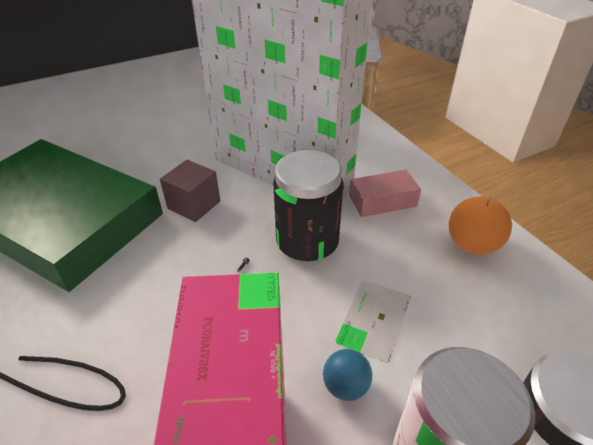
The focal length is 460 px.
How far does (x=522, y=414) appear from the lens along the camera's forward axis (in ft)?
0.917

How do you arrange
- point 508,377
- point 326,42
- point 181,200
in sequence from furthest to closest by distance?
point 181,200 → point 326,42 → point 508,377

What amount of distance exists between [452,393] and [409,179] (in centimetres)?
33.7

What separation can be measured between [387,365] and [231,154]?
35.6 centimetres

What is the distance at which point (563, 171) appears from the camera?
212.1 centimetres

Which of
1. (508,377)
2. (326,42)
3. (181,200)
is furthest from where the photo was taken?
(181,200)

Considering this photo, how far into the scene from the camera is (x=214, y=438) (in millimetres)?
216

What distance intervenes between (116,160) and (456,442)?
580 mm

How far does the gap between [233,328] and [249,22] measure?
35.4 cm

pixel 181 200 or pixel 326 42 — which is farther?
pixel 181 200

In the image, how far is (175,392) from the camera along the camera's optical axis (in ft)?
0.765

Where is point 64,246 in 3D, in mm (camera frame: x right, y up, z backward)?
(-242, -25, -477)

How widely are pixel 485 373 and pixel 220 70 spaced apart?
437 millimetres

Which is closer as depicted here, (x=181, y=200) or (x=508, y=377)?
(x=508, y=377)

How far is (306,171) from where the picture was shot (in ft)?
1.527

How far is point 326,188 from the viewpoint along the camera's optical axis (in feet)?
1.483

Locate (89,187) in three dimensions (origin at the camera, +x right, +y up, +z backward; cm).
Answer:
(-24.9, 4.2, -54.9)

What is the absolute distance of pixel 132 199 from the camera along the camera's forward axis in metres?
0.532

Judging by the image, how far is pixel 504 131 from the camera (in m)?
2.158

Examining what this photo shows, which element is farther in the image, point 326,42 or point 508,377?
point 326,42

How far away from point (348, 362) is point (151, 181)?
39.0cm

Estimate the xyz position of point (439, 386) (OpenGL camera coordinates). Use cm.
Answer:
(9.1, -10.5, -29.3)

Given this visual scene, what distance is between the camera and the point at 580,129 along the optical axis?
2388 millimetres
